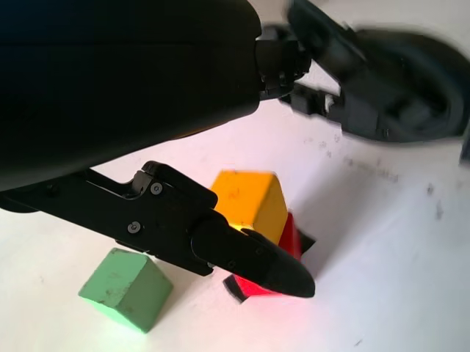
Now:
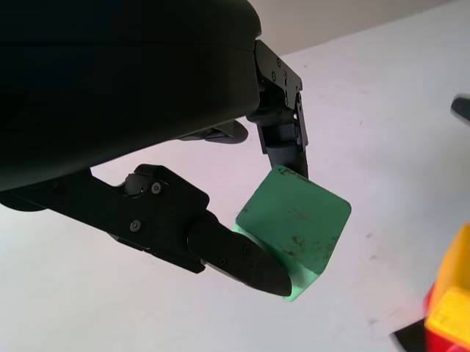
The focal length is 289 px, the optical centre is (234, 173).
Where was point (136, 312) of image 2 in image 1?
[14, 309]
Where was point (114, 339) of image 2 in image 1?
out of view
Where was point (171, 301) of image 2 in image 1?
[48, 291]
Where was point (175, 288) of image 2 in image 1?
[53, 280]
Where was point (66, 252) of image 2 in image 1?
out of view
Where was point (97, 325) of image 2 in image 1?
out of view
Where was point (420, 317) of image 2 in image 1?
hidden
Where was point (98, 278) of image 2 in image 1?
out of view
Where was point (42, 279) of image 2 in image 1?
out of view
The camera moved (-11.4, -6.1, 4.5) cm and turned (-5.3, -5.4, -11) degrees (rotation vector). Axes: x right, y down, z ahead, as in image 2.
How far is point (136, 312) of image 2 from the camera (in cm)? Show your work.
Match in image 1: (14, 309)
Lens distortion: small
Without the rotation = (14, 309) rotated by (5.3, 5.4, 11) degrees = (43, 233)
Disparity in x = 43 - 136 = -93 px
Pixels from centre = 43 - 234 = -191 px
Depth = (focal length * move right - pixels from centre * move ahead) / disparity = (289 * (-11.4) - (-191) * 4.5) / (-93) = (-3294.6 - (-859.5)) / (-93) = -2435.1 / (-93) = 26.2 cm
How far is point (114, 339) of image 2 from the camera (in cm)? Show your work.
Match in image 1: out of view, so can't triangulate
Estimated depth ≈ 24.4 cm
